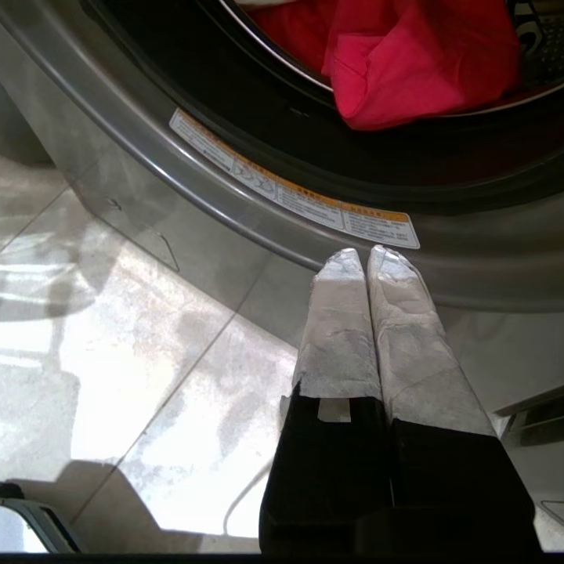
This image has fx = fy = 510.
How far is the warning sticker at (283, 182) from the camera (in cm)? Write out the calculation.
Real span ≈ 24.2 cm
Opposite edges: (176, 133), (419, 245)
Span in pixels = sqrt((419 - 176)^2 + (245 - 133)^2) = 268 px
Depth = focal length * real span / span in pixels = 510 * 24.2 / 268 = 46.1 cm
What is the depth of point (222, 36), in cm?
43.9
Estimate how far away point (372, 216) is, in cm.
41.1
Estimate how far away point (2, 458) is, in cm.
64.1
